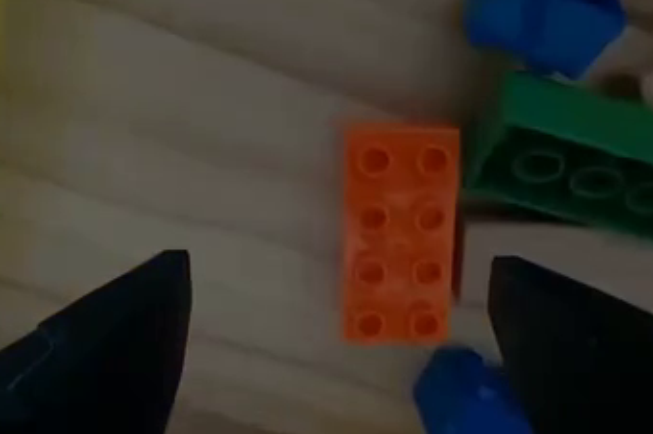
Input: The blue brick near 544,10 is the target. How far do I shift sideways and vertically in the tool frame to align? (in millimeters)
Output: Move 52 millimeters right and 38 millimeters up.
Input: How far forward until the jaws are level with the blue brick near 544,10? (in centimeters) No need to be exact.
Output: 6 centimeters along the approach axis.
